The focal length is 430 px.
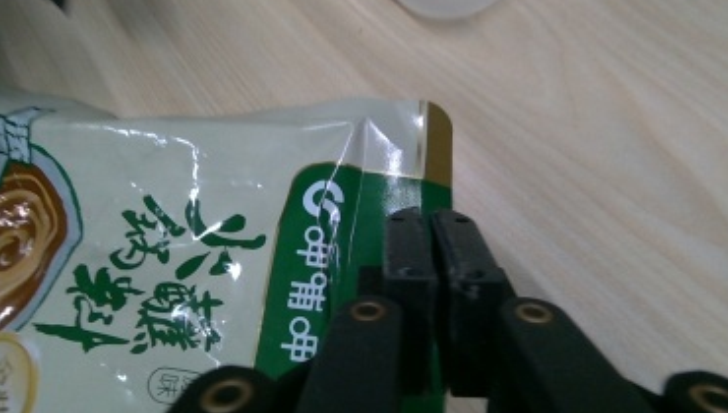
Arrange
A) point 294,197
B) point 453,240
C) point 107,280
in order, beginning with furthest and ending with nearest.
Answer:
point 107,280
point 294,197
point 453,240

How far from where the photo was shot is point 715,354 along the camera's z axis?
0.109m

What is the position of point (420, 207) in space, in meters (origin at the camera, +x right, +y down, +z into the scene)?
(0.014, 0.000, 0.106)

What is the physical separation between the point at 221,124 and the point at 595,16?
137 mm

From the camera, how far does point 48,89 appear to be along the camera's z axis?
170 millimetres

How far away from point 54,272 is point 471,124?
0.138m

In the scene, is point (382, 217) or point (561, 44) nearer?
point (382, 217)

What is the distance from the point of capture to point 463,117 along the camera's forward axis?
14.3 cm

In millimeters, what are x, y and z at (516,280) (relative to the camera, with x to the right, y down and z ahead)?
(44, 21, 122)

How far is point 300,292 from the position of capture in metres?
0.114

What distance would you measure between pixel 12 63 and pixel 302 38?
0.387ft

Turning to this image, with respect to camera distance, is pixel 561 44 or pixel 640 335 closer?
pixel 640 335

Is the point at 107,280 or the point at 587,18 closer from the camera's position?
the point at 107,280

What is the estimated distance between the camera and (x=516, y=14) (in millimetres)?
157

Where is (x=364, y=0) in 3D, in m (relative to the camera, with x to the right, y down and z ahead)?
(0.001, -0.080, 0.168)

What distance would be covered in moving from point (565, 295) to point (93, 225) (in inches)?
5.59

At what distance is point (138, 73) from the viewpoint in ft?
0.548

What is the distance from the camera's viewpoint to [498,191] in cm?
13.3

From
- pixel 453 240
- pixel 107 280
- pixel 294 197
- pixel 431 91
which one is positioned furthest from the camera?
pixel 431 91

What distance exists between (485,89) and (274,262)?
0.091 meters

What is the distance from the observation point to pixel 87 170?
13.6 centimetres

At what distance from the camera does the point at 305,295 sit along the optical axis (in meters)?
0.112

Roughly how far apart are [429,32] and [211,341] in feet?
0.419
